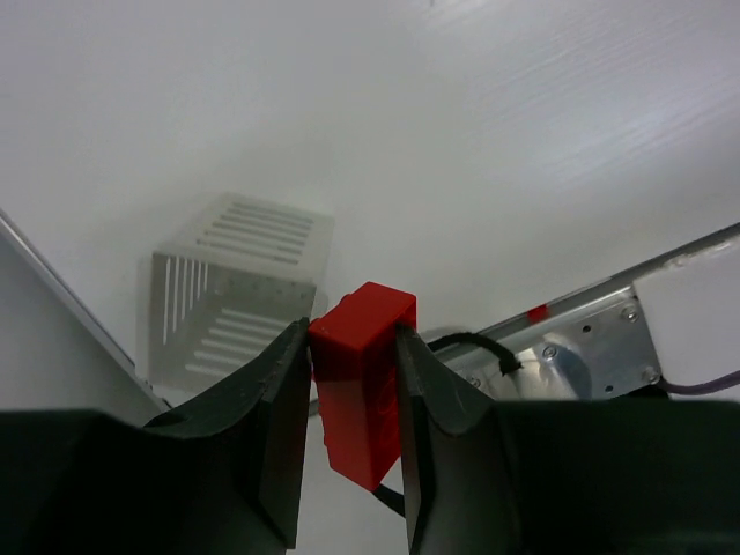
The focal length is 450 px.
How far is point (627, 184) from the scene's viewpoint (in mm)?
290

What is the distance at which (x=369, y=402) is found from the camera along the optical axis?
0.140 meters

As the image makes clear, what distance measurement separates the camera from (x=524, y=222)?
30.1 cm

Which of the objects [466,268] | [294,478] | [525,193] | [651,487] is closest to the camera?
[651,487]

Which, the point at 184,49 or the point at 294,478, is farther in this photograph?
the point at 184,49

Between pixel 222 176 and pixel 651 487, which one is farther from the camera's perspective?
pixel 222 176

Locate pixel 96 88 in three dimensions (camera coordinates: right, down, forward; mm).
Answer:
(-165, -113, 267)

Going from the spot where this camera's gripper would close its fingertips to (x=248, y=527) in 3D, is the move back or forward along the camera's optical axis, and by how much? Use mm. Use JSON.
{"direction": "back", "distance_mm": 70}

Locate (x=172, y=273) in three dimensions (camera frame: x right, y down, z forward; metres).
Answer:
(-0.101, -0.002, 0.226)

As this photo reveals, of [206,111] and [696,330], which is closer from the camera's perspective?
[206,111]

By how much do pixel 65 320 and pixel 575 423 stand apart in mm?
468

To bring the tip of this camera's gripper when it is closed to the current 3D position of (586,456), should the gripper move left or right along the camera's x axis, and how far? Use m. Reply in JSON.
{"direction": "right", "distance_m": 0.021}

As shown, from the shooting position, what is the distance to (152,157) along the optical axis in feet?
0.931

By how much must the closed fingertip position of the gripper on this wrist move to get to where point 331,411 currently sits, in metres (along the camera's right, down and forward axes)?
(-0.008, 0.026, 0.001)

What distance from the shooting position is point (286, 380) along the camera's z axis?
0.347ft

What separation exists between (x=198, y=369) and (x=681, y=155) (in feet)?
1.041

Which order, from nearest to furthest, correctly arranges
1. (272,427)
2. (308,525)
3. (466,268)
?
1. (272,427)
2. (466,268)
3. (308,525)

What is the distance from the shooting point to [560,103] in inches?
10.60

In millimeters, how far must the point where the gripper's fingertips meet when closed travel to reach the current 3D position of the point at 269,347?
36

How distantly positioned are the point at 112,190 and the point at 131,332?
10.9 centimetres

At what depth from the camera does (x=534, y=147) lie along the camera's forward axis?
0.280 meters

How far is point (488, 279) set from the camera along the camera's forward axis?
31.9cm

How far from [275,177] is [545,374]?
227mm

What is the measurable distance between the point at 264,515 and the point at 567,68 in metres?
0.276

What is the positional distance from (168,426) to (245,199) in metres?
0.238

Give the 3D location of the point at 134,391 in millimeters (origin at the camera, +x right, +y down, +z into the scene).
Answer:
(-238, 113, 447)

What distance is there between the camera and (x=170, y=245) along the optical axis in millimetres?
204
